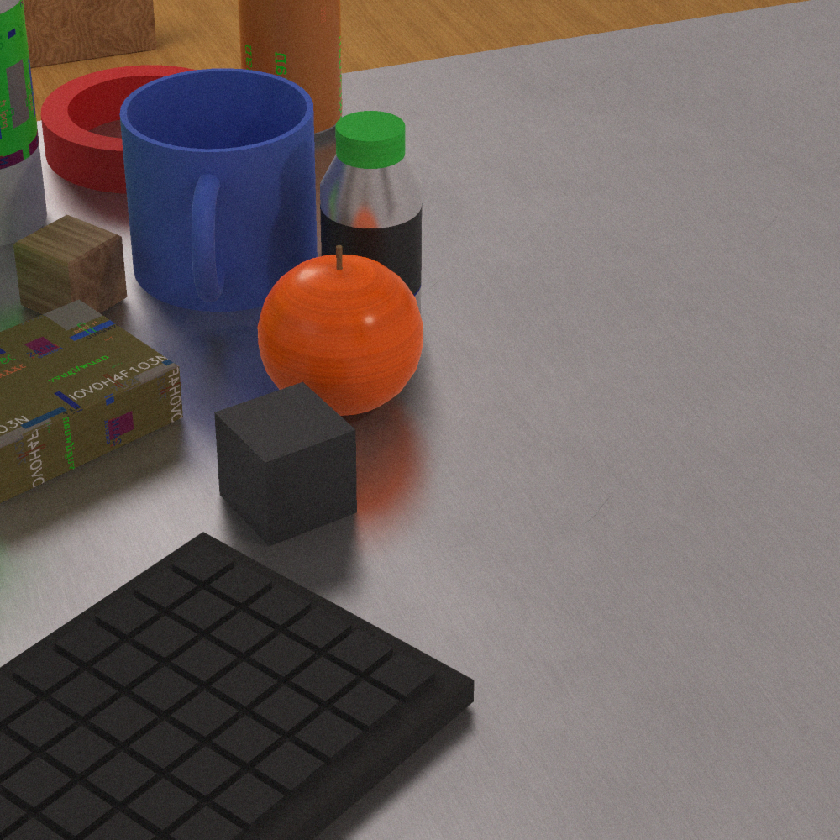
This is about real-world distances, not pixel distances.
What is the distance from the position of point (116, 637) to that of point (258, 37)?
0.42 metres

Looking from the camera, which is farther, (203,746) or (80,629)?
(80,629)

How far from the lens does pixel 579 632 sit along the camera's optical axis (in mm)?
710

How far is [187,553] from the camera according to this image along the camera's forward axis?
719 millimetres

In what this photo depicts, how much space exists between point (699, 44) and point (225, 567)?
56.2cm

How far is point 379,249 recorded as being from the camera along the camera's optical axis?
2.790 ft

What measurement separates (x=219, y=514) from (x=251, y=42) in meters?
0.34

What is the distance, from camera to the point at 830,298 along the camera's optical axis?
906mm

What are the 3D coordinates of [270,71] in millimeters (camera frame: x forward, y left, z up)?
(1013, 78, 180)

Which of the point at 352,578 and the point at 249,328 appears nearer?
the point at 352,578

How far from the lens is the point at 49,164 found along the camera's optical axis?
1009 mm

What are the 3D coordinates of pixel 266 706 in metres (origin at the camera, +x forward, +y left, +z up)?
(0.652, 0.051, -0.096)

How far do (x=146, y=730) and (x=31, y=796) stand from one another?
46mm

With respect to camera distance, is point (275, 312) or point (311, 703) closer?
point (311, 703)

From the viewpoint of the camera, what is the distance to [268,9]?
993 mm

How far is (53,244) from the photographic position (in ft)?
2.87

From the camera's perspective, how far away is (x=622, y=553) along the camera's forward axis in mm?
748
